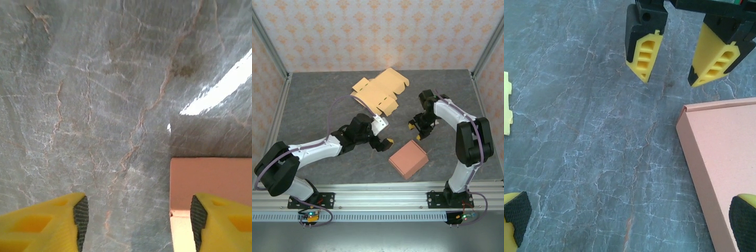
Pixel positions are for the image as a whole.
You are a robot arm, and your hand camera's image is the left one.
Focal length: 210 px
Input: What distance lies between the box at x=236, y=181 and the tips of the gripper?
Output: 68 millimetres.
